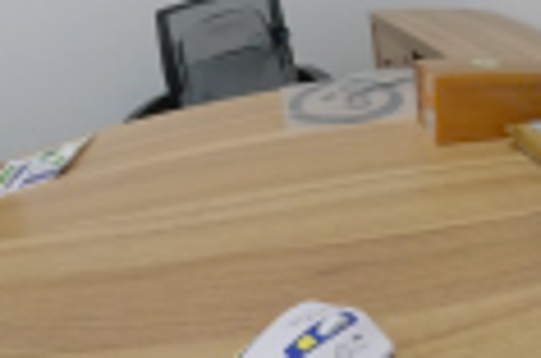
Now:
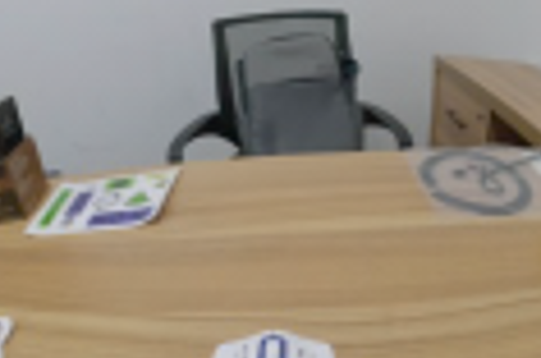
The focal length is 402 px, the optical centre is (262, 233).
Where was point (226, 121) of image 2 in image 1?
[174, 99]
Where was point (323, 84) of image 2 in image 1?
[255, 52]
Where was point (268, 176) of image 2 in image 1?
[159, 126]
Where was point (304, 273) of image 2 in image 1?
[153, 186]
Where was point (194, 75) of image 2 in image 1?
[152, 65]
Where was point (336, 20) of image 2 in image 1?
out of view
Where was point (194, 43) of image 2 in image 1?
[149, 35]
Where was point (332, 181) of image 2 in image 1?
[208, 120]
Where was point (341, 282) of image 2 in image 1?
[178, 188]
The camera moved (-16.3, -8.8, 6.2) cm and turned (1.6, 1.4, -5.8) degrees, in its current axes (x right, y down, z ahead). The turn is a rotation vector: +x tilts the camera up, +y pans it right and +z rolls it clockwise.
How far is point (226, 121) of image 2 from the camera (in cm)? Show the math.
Same point in image 1: (174, 99)
Lens distortion: too large to triangulate
Estimated depth ~ 120.3 cm
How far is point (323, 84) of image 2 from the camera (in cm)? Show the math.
Same point in image 1: (255, 52)
Lens distortion: too large to triangulate
Estimated depth ~ 104.0 cm
